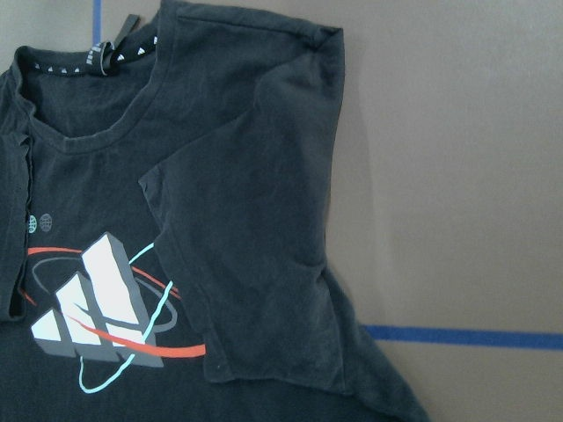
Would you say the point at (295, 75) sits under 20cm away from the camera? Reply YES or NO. NO
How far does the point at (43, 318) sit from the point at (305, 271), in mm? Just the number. 275
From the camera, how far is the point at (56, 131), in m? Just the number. 0.395
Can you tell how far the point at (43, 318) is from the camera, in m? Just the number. 0.391
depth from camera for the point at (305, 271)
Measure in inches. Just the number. 11.2
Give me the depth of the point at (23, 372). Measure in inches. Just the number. 15.5
